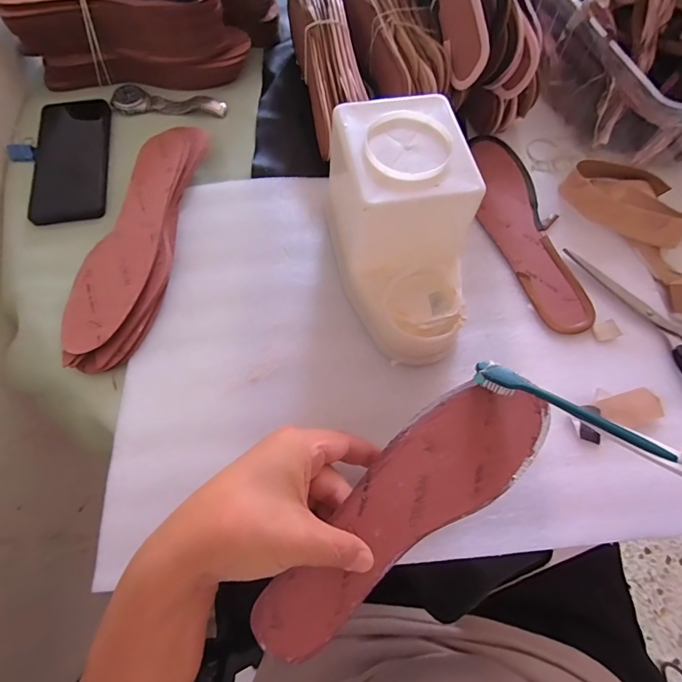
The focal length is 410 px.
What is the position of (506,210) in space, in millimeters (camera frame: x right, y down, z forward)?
(175, -139, 433)

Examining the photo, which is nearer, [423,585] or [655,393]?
[655,393]

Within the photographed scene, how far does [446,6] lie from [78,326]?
488mm

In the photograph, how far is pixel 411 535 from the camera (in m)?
0.27

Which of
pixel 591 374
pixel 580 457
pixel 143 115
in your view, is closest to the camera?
pixel 580 457

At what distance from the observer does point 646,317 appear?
15.32 inches

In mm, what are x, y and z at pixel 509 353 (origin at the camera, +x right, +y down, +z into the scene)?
(155, 11, 374)

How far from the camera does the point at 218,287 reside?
0.39m

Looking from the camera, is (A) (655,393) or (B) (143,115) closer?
(A) (655,393)

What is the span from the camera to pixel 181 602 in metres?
0.23

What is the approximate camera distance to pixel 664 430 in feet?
1.14

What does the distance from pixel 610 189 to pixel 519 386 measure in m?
0.32

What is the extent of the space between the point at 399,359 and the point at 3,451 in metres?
0.46

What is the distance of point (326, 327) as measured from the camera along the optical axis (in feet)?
1.21

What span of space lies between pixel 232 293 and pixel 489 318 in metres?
0.25

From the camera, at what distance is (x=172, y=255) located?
15.67 inches

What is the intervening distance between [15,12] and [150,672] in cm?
63.0

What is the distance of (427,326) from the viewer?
1.084 feet

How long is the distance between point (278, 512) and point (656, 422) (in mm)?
329

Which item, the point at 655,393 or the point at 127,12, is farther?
the point at 127,12

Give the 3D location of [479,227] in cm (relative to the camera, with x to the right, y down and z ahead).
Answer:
(14.6, -11.9, 42.8)

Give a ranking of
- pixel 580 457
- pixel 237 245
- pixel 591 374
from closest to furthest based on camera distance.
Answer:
pixel 580 457, pixel 591 374, pixel 237 245

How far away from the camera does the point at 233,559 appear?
224 millimetres
